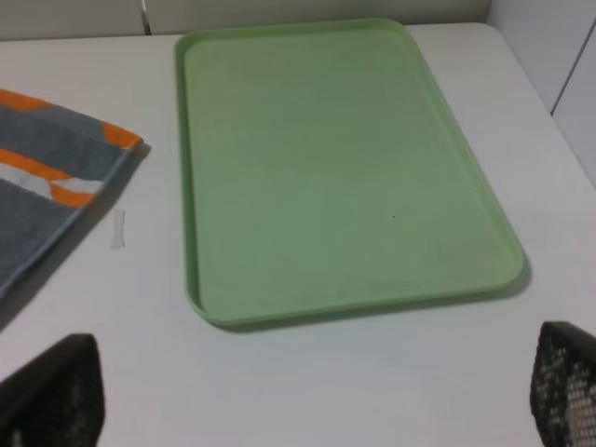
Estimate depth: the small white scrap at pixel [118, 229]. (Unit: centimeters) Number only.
45.5

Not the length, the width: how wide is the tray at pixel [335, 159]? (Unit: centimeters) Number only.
25.3

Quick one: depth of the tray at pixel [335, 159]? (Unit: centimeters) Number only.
50.3

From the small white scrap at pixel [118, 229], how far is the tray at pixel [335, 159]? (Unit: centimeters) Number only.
19.3

